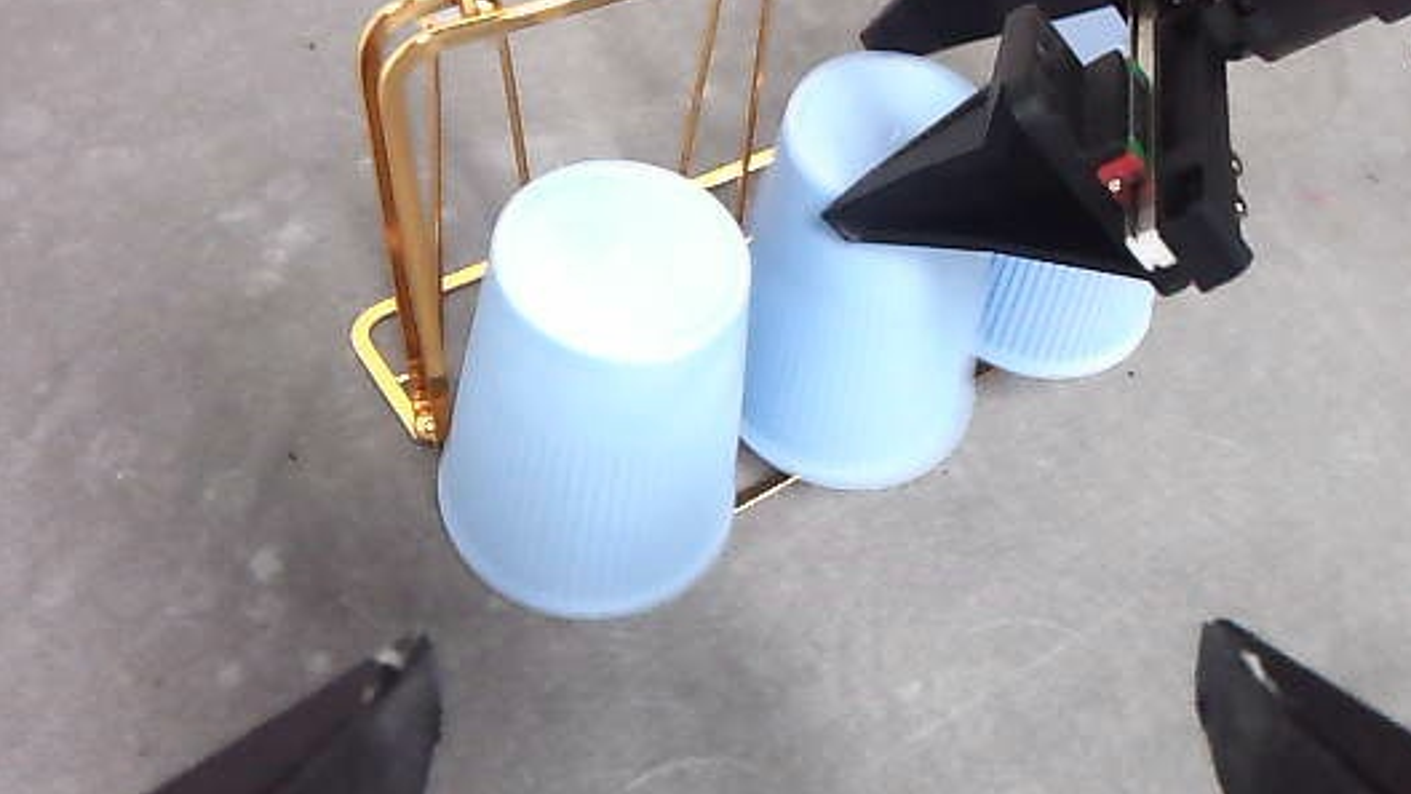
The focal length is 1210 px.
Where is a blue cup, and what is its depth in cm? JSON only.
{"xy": [591, 445], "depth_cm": 27.1}
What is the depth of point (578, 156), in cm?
48.0
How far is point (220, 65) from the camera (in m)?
0.47
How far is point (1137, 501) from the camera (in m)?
0.44
